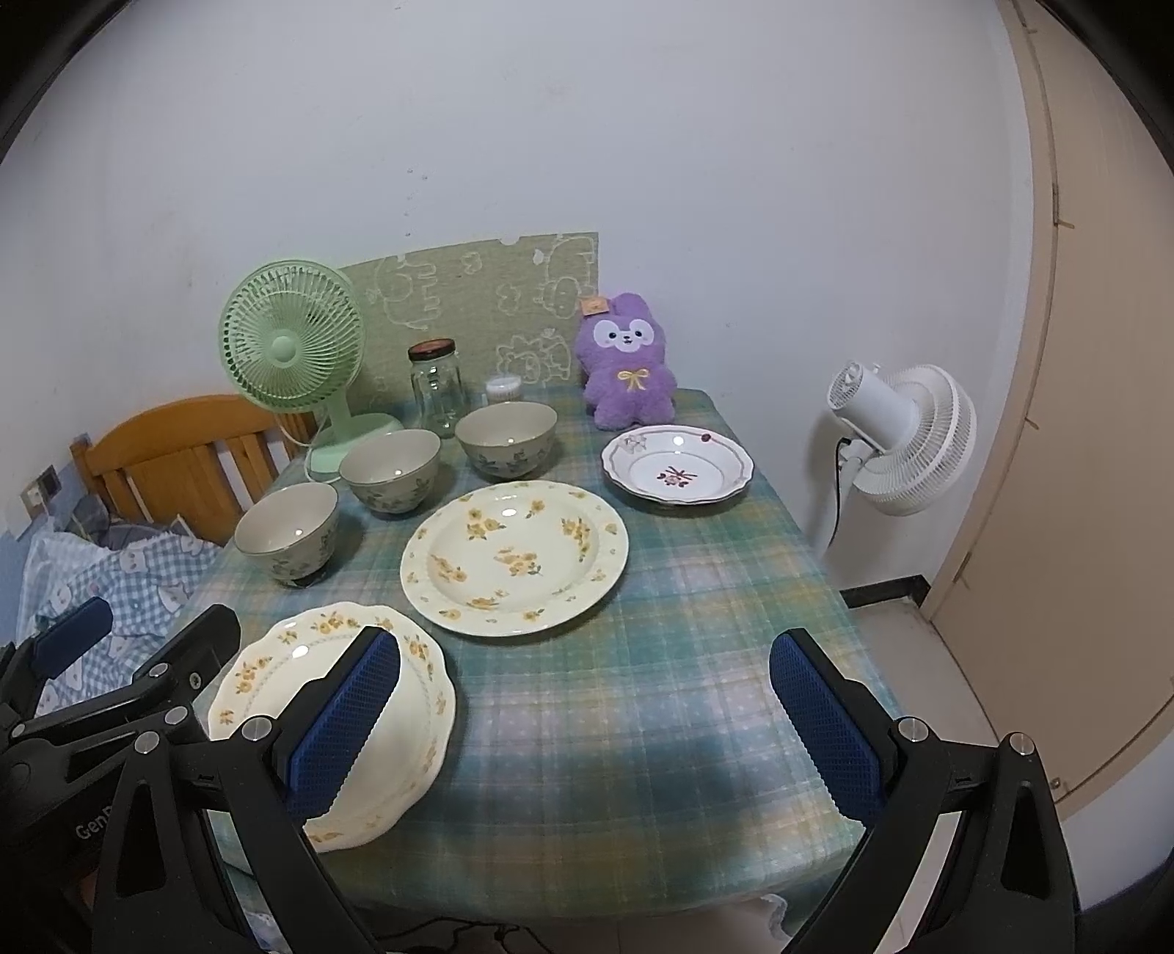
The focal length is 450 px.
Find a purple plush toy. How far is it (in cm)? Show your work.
Pixel: (621, 343)
Opposite edges: (586, 371), (665, 353)
Span in the image = √((665 - 586)² + (371 - 353)²) = 81 px
Actual span ≈ 12.0 cm
Depth = focal length · actual span / span in the image = 450 · 12.0 / 81 = 66.7 cm
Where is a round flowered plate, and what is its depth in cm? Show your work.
Pixel: (662, 461)
Opposite edges: (603, 464), (753, 464)
Span in the image = 753 - 603 = 150 px
Actual span ≈ 17.3 cm
Depth = focal length · actual span / span in the image = 450 · 17.3 / 150 = 51.9 cm
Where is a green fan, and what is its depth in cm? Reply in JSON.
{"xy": [291, 323], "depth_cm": 43.7}
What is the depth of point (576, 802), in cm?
23.9
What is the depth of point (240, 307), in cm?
40.6
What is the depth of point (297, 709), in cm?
7.2
